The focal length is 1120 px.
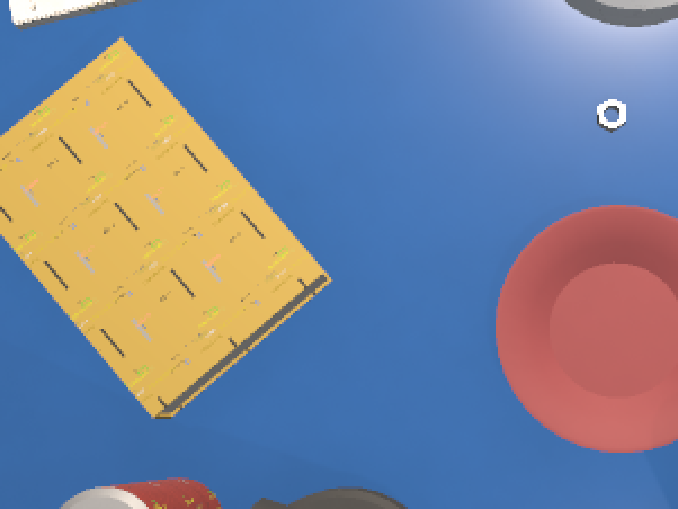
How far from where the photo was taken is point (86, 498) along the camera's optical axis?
528mm

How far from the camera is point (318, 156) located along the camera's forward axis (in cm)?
68.0

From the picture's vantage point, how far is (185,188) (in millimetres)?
653

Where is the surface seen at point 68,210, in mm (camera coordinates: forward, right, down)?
(660, -151, -24)

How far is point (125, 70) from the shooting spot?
26.34 inches

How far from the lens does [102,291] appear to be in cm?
64.9

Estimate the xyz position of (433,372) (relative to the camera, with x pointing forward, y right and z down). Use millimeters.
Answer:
(650, 55, 69)

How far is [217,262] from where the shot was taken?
0.64m

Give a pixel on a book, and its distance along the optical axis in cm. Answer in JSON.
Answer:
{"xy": [143, 230], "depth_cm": 65.2}

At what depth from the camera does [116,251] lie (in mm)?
652

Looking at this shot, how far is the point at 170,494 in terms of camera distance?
57.7 centimetres
